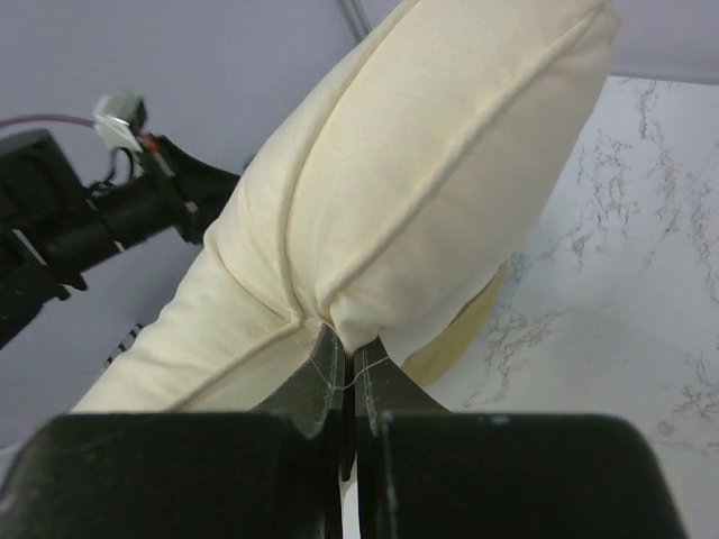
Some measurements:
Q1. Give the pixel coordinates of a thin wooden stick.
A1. Thin wooden stick not found.

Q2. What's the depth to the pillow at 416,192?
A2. 12.2 cm.

